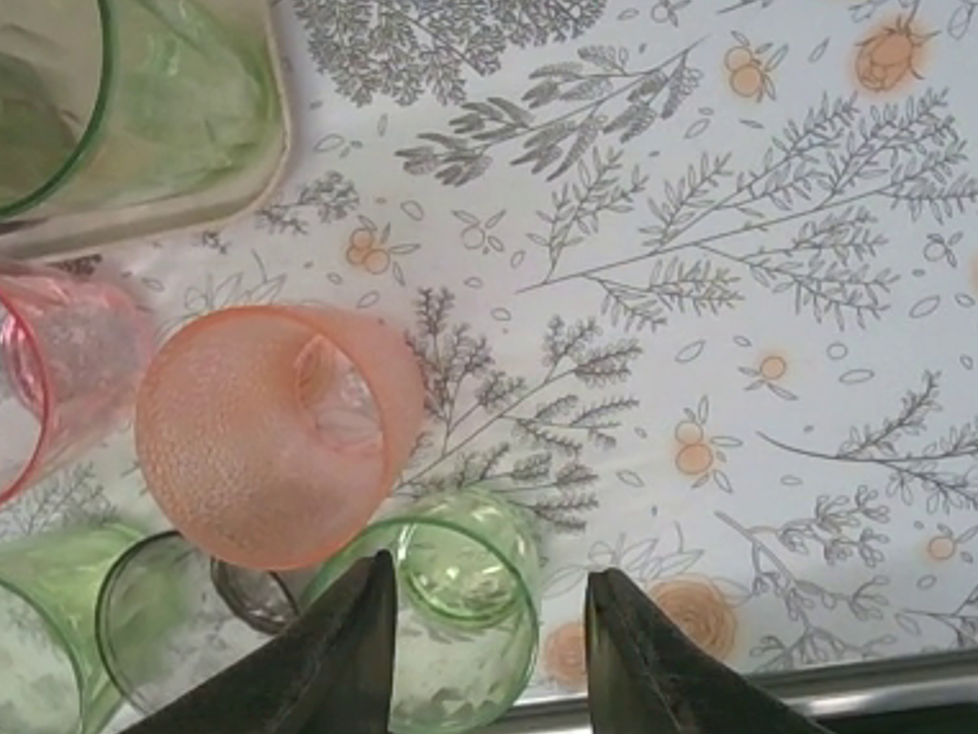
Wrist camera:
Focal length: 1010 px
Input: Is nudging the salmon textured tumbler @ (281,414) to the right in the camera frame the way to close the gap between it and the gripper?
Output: yes
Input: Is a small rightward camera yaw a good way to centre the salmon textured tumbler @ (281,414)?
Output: no
